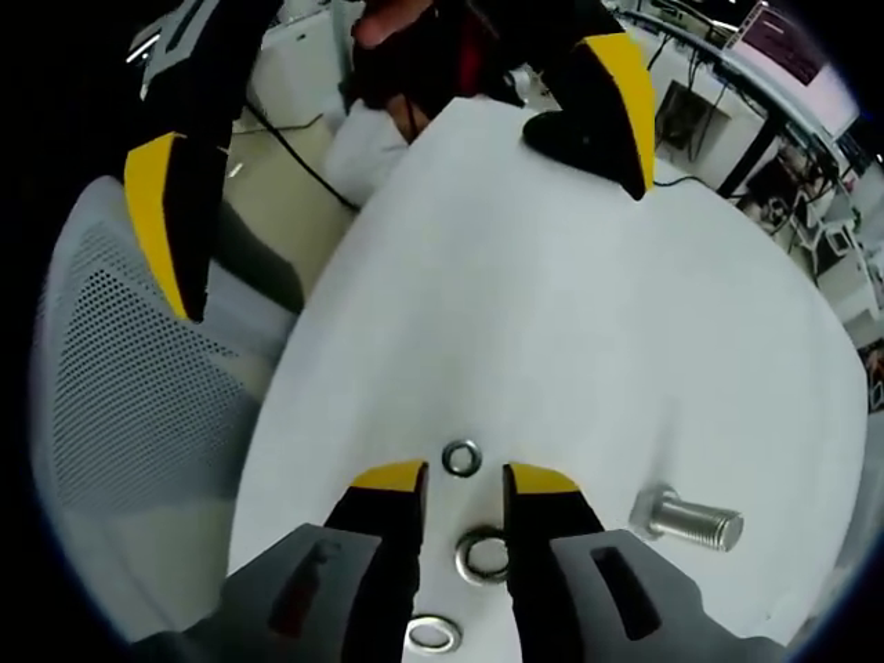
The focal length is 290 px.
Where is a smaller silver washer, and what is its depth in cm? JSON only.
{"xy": [463, 457], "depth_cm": 13.4}
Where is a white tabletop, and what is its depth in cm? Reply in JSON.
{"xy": [553, 305], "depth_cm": 15.8}
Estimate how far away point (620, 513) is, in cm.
11.9
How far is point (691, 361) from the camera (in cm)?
14.5
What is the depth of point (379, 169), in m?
0.525
